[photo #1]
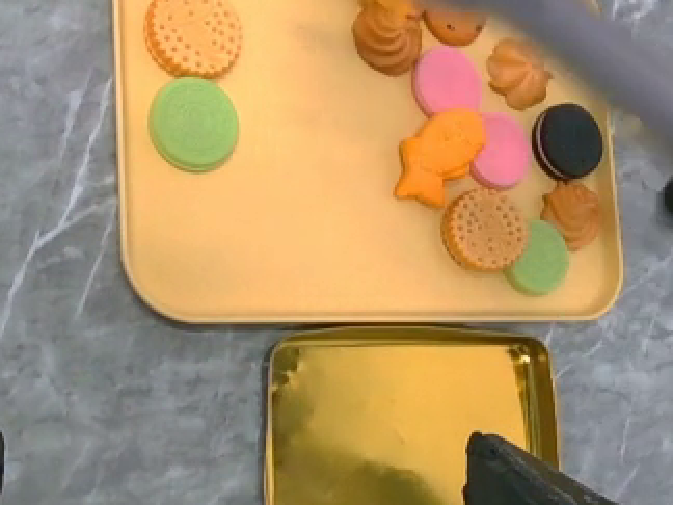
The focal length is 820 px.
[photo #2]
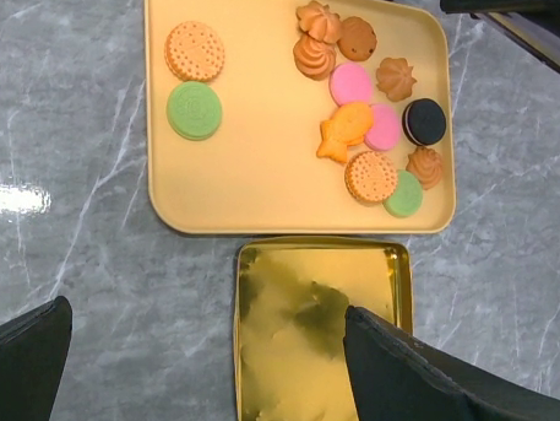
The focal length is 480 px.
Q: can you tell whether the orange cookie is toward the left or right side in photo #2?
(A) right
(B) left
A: B
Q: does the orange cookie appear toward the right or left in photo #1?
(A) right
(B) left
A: B
